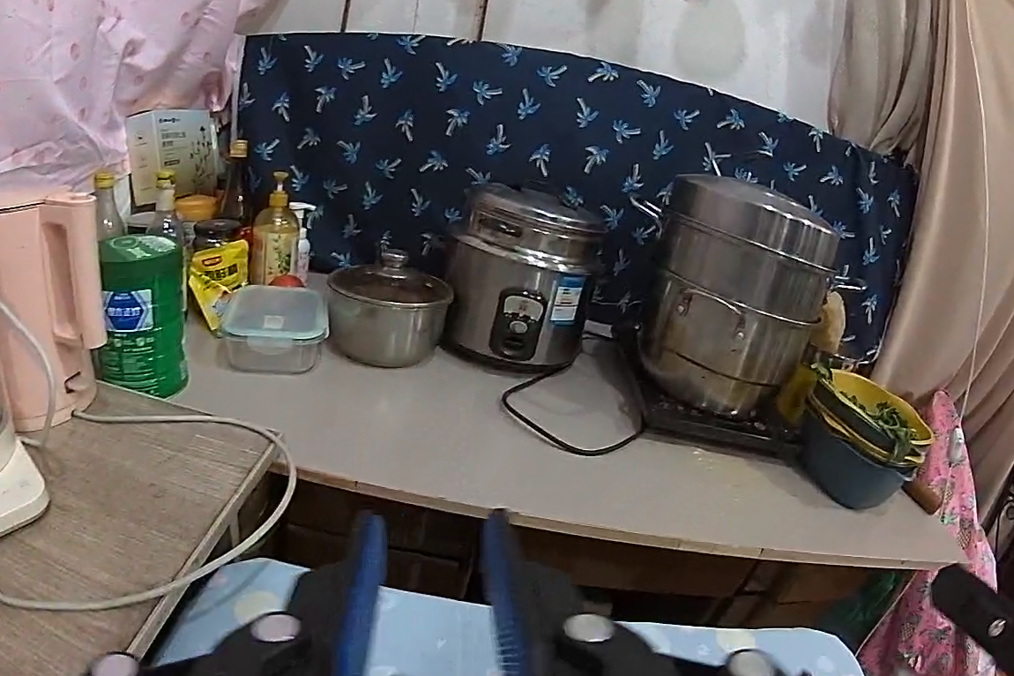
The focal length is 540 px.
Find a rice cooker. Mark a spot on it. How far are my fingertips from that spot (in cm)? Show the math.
Where the fingertips would meet: pixel (431, 524), depth: about 13.1 cm
Rice cooker: pixel (525, 254), depth: about 74.6 cm
Forward = object depth - fingertip depth = 74.6 - 13.1 = 61.5 cm
Right of the fingertips: about 13.2 cm
Down from the fingertips: about -21.6 cm
Distance = sqrt(forward^2 + right^2 + down^2) = sqrt(61.5^2 + 13.2^2 + (-21.6)^2) = 66.5 cm
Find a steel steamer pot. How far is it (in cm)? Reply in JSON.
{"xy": [746, 262], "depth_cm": 61.1}
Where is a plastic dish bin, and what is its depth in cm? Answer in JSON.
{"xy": [276, 330], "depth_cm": 69.1}
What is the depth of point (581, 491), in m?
0.59
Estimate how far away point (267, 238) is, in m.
0.88
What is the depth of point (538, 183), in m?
0.95
